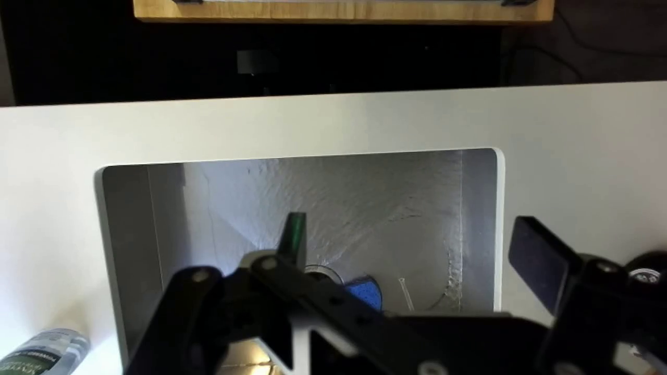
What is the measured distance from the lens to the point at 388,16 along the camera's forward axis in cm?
56.7

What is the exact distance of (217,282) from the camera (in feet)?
0.348

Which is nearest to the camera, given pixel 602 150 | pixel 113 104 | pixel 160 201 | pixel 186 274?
pixel 186 274

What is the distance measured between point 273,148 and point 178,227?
0.996ft

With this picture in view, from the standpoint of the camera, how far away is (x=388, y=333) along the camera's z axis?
0.079 meters

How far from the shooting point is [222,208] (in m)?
0.703

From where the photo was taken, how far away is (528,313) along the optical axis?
0.604m

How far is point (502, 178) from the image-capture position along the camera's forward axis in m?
0.564

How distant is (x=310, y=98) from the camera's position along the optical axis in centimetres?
51.4

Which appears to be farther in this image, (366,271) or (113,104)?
(366,271)

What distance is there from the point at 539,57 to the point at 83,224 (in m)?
1.265

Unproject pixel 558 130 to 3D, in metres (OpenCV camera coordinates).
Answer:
(0.319, -0.084, 0.549)

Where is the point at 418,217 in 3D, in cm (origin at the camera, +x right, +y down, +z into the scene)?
(15.5, 5.5, 71.9)

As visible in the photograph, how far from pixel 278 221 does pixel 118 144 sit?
29.6 cm

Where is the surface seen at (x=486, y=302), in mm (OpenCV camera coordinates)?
(251, 190, 638)

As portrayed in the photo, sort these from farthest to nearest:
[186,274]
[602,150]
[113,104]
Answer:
[602,150]
[113,104]
[186,274]

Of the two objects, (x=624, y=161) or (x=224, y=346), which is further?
(x=624, y=161)

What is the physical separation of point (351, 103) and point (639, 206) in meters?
0.462

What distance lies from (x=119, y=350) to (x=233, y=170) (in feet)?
1.072

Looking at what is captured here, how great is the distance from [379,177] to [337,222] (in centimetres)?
11.2

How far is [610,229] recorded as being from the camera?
0.582 m

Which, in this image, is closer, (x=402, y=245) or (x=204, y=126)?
(x=204, y=126)

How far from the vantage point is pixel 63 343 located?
51.4cm
